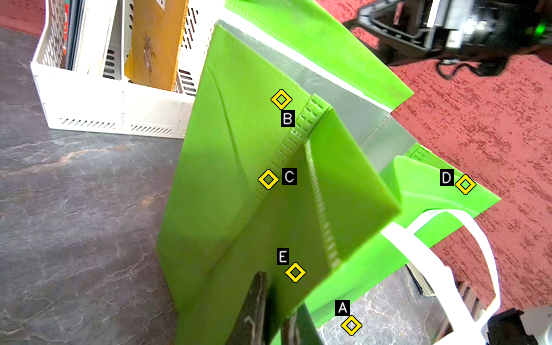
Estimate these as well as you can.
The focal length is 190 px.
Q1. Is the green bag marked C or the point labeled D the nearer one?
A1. The green bag marked C.

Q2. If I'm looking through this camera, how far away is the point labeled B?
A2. About 9.3cm.

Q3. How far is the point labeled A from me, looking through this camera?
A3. About 31.7cm.

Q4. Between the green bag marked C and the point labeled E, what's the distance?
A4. About 5.0cm.

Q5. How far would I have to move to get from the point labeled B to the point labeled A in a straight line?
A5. About 37.1cm.

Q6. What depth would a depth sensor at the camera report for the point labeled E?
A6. About 7.3cm.

